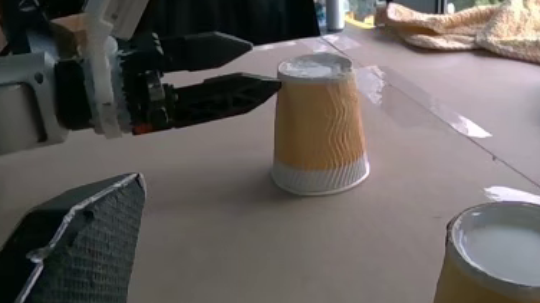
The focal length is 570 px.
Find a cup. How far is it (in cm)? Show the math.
Position in the image: (319, 144)
Opposite edges: (320, 53), (320, 194)
Span in pixels = 194 - 53 = 141 px
Physical span ≈ 10.0 cm
Distance from the camera = focal length * physical span / span in pixels = 570 * 10.0 / 141 = 40.4 cm
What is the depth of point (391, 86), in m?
0.586
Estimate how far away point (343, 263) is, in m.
0.328
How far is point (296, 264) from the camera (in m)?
0.328
